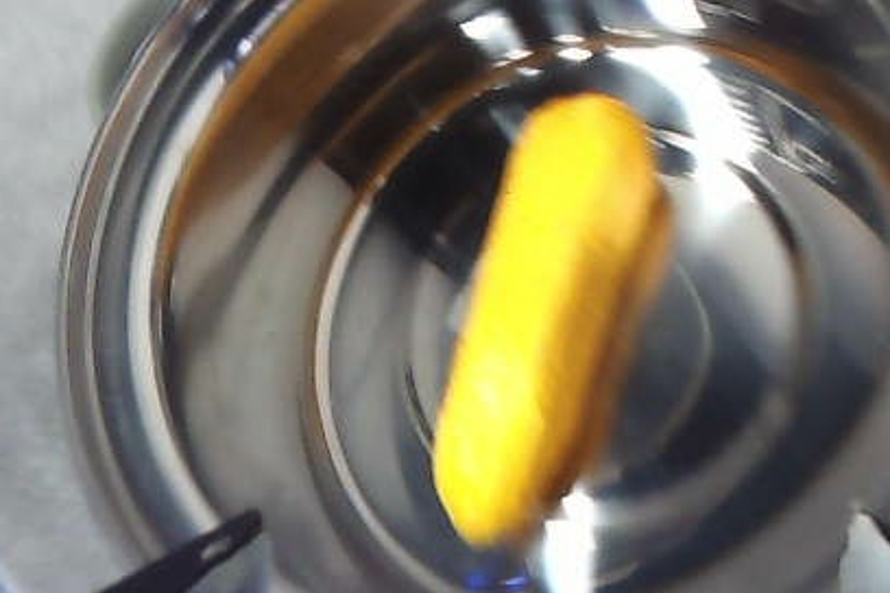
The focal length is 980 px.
Going 11 centimeters along the direction the fingers point: short of the corn @ <576, 240> still? Yes or no? Yes.
The corn @ <576, 240>: lateral and vertical shift needed to align the TCP? 0.6 centimeters right, 0.1 centimeters up.
